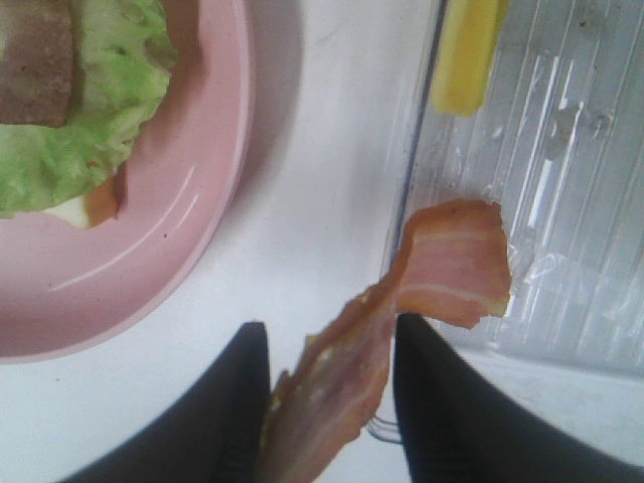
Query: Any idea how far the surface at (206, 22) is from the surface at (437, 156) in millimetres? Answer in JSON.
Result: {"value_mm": 91}
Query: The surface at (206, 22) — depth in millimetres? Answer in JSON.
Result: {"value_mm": 166}
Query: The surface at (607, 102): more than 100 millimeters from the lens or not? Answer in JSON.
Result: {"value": true}
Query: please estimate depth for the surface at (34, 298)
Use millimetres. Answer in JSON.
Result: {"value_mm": 197}
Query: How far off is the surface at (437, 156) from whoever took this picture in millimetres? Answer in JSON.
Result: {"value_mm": 181}
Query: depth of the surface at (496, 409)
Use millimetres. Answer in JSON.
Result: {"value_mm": 78}
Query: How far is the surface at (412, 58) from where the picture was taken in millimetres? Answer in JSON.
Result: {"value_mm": 173}
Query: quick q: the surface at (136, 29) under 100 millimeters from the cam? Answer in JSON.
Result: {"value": false}
